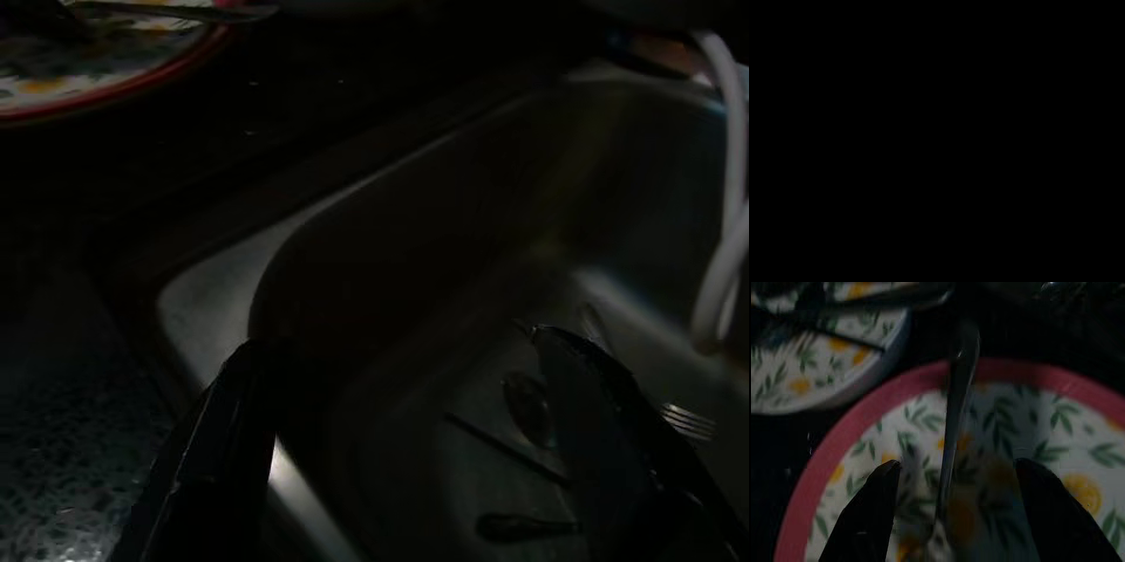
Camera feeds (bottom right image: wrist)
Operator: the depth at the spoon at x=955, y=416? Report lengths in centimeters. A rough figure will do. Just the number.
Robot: 13
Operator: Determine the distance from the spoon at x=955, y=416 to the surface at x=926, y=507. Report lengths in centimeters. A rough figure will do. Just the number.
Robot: 5
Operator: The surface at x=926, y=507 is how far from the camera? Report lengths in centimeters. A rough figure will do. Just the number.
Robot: 12
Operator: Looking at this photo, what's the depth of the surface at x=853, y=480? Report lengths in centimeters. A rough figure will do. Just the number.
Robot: 14
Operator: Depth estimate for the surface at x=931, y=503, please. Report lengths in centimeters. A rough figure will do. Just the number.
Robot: 12
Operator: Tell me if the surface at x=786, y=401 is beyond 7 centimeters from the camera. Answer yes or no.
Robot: Yes
